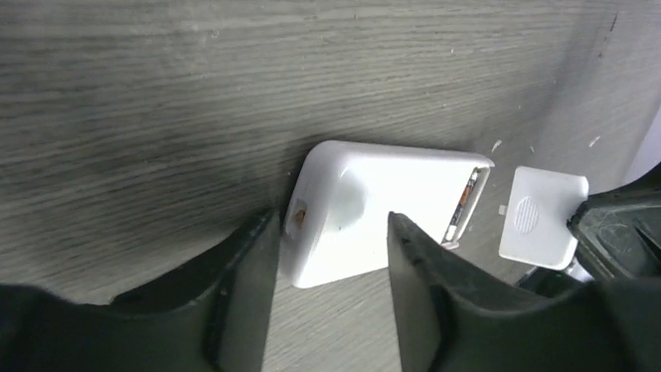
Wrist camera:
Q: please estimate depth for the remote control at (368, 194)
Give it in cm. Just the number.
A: 16.4
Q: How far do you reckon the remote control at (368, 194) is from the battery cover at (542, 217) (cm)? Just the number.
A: 10.2
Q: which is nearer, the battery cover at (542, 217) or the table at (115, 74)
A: table
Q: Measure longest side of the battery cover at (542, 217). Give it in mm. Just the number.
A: 48
